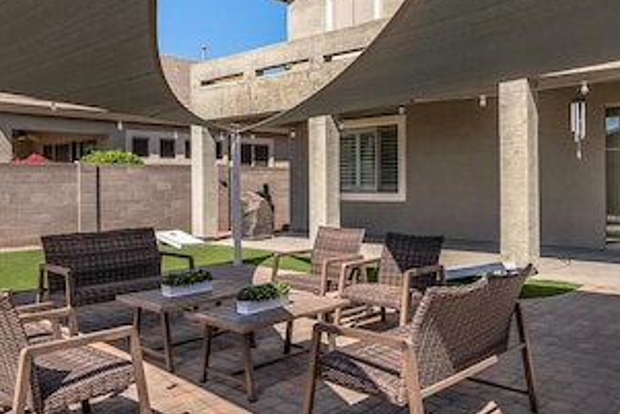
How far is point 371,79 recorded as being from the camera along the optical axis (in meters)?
6.12

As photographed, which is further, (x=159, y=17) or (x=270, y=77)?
(x=270, y=77)

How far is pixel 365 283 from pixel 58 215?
29.3ft

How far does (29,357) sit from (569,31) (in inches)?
179

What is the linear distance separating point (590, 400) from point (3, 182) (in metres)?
11.6

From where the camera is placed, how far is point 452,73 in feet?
20.6

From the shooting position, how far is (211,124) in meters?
8.42

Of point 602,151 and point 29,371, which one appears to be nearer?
point 29,371

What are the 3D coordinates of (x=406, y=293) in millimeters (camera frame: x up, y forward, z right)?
(-698, 4976, 772)

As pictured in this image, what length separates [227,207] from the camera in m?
15.3

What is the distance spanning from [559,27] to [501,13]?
0.68 metres

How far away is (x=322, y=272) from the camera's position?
605 centimetres

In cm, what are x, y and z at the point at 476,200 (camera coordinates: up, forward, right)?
(14, 1256, 337)

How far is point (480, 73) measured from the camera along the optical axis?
6.44 m

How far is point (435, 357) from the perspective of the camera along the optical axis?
10.5 ft

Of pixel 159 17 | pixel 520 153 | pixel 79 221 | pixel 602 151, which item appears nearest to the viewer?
pixel 159 17

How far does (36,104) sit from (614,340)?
664 inches

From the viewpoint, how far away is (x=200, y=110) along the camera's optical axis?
13.6 meters

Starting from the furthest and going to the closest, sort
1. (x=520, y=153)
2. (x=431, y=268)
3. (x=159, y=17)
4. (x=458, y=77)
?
(x=520, y=153) → (x=458, y=77) → (x=431, y=268) → (x=159, y=17)

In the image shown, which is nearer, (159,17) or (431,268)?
(159,17)

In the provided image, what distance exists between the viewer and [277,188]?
16.3 m

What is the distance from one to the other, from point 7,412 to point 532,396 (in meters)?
3.23

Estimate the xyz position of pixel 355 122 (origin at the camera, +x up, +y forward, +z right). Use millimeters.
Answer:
(2035, 14549, 1048)
